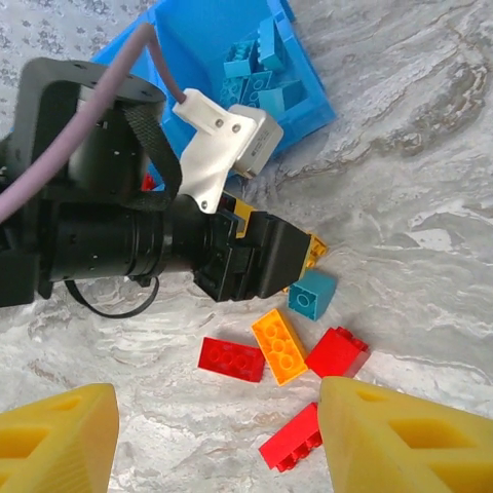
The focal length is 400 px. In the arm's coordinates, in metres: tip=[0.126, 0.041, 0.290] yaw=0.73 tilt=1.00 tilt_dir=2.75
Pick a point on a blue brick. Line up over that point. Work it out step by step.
Blue brick: pixel (310, 293)
Going straight down, the gripper lands at: (425, 413)
Error right in the picture ≈ -0.067 m
Error up in the picture ≈ 0.101 m
Picture right, in the arm's axes = (cos(yaw), sin(yaw)) = (cos(0.73), sin(0.73)) = (0.745, 0.667)
Picture up, in the arm's axes = (-sin(yaw), cos(yaw)) = (-0.667, 0.745)
Move = error right × picture right + error up × picture up = -0.067 × (0.745, 0.667) + 0.101 × (-0.667, 0.745) = (-0.117, 0.031) m
Target = tip + move = (0.126, 0.041) + (-0.117, 0.031) = (0.009, 0.072) m
Distance to move = √((-0.117)² + 0.031²) = 0.121 m
Already lined up (within 0.02 m)? 0.121 ≥ 0.02, so no
